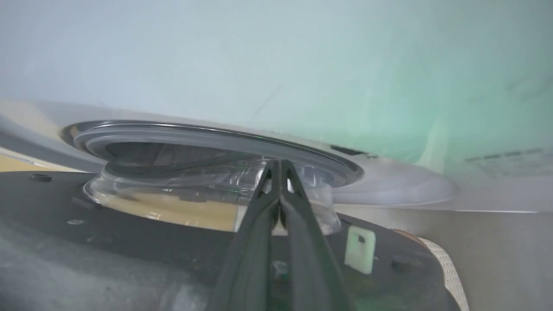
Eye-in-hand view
The point at (449,247) and the point at (506,234): which of them is farther from the lens?
[A] the point at (506,234)
[B] the point at (449,247)
Answer: [B] the point at (449,247)
I'd like the distance from the camera to the point at (502,277).
[A] 278.7 centimetres
[B] 72.1 centimetres
[C] 36.6 centimetres
[D] 141.7 centimetres
Answer: [C] 36.6 centimetres
What's the 3D distance the point at (475,285) to the point at (502,277)?
[A] 8.6 centimetres
[B] 4.9 centimetres
Answer: [B] 4.9 centimetres
If I'm looking through this camera, how far away is the point at (450,219)?
[A] 96.8 centimetres
[B] 21.2 centimetres
[C] 207.0 centimetres
[D] 45.3 centimetres
Answer: [D] 45.3 centimetres
Tell me how far into the scene the point at (475,285) sits, measured from the camera.
[A] 18.4 centimetres
[B] 84.5 centimetres
[C] 39.5 centimetres
Answer: [C] 39.5 centimetres
How far from the camera would you say the point at (473,259) is?
[A] 83.4 centimetres
[B] 40.8 centimetres
Answer: [B] 40.8 centimetres
